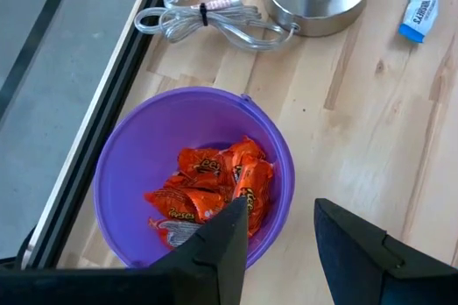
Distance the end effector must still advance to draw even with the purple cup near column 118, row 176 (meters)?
0.114
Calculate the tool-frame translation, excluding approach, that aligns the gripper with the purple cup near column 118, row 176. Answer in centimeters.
left by 12.2, down by 3.5
